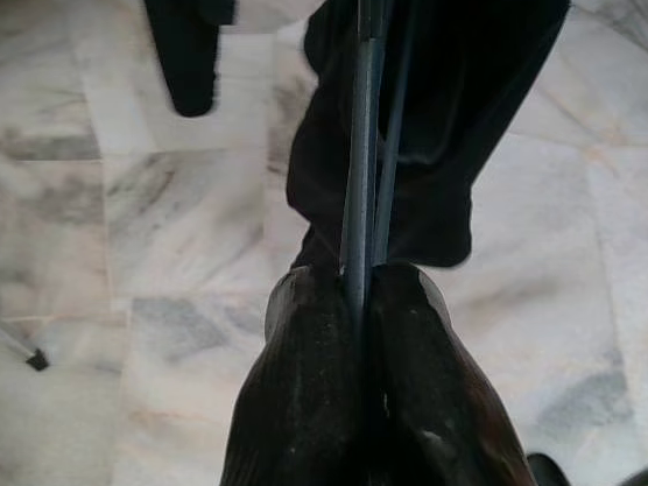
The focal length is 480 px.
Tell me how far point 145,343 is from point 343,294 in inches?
32.32

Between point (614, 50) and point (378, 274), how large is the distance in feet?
3.968

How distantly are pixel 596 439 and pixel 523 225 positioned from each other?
1.247ft

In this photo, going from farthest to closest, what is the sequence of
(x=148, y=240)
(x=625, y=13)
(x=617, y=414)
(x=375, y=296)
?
(x=625, y=13)
(x=148, y=240)
(x=617, y=414)
(x=375, y=296)

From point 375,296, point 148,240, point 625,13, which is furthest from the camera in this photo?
point 625,13

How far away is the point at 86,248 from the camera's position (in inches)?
34.86

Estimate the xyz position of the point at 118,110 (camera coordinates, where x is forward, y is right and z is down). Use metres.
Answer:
(0.997, -0.436, -0.281)

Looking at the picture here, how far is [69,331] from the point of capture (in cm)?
82.9

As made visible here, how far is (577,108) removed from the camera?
983 mm

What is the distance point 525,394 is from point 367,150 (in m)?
0.785

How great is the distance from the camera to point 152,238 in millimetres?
890

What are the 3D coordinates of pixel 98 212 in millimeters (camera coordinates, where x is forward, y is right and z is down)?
(912, -440, -59)

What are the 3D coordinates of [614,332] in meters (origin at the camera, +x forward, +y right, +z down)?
(0.792, 0.491, 0.152)

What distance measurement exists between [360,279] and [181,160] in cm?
93.2

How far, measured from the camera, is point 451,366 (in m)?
0.060

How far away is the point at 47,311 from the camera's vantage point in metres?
0.843

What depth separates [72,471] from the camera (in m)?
0.747

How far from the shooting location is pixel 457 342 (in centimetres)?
6.6

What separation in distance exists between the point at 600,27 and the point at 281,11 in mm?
710

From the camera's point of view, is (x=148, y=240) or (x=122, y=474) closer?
(x=122, y=474)

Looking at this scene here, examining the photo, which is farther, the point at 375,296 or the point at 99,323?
the point at 99,323

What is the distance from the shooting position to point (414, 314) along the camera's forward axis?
0.225 feet

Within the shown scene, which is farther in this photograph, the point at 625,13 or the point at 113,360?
the point at 625,13
